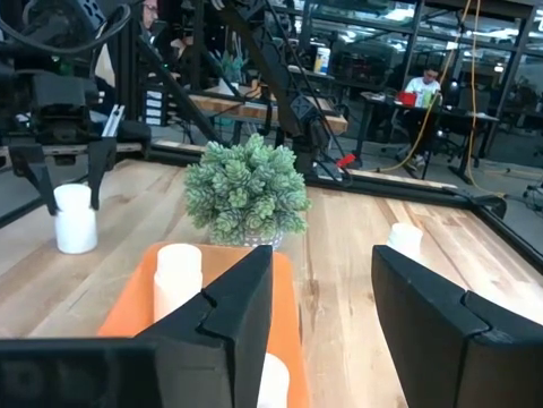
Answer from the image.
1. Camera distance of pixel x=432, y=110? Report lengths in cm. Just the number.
368.4
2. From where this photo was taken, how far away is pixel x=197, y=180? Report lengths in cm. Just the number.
40.5
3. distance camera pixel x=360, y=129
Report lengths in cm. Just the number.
411.3
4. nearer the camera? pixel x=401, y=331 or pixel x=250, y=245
pixel x=401, y=331
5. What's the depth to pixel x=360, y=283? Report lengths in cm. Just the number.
44.2
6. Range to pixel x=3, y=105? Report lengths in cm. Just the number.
42.2
